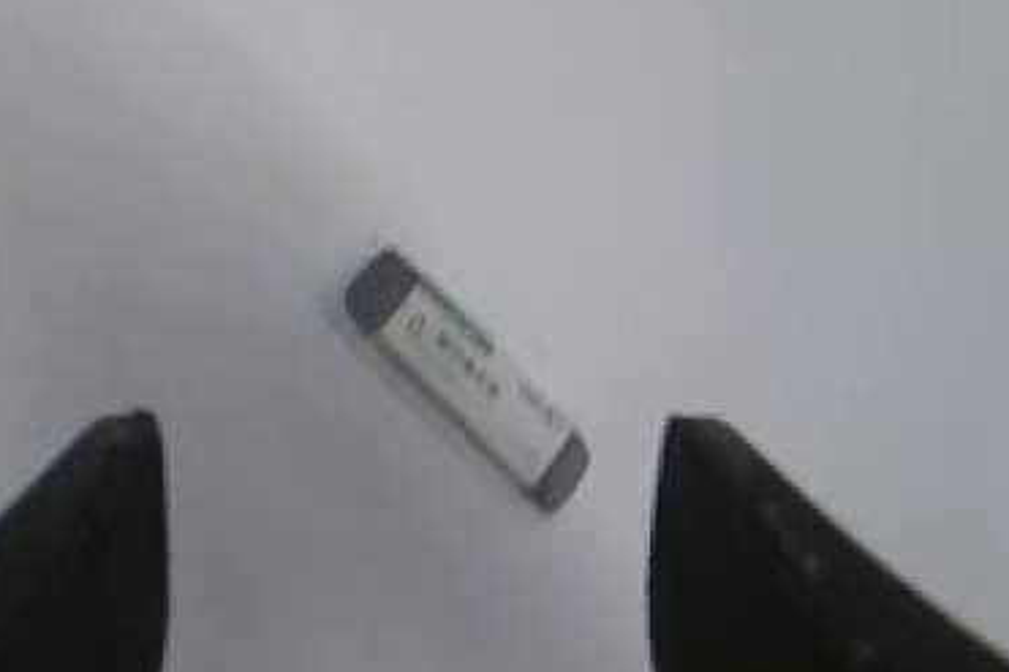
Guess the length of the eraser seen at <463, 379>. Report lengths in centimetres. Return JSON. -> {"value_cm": 6.5}
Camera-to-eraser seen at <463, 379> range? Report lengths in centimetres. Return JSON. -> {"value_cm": 26.9}
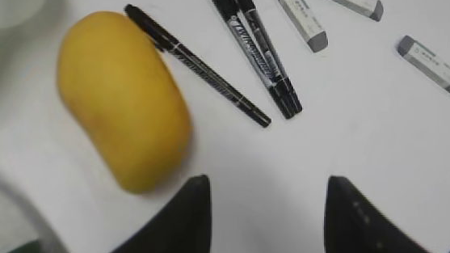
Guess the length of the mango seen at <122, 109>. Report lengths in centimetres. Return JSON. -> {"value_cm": 11.0}
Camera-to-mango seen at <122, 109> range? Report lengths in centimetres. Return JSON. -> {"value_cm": 22.6}
